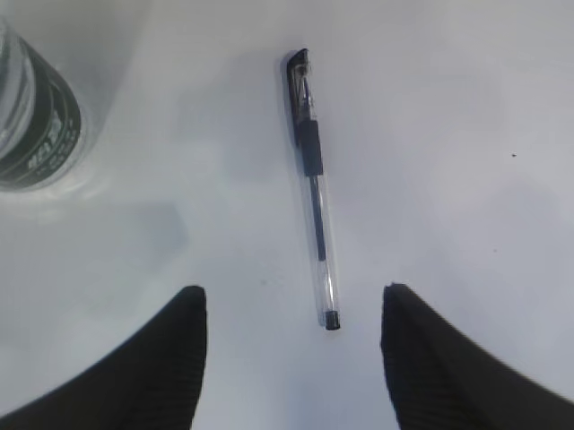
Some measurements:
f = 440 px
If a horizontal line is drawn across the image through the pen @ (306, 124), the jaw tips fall below it.
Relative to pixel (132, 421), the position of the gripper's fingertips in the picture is higher.
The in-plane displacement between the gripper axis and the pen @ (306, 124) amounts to 7 millimeters right and 26 millimeters up.
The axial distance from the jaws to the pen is 133 millimeters.
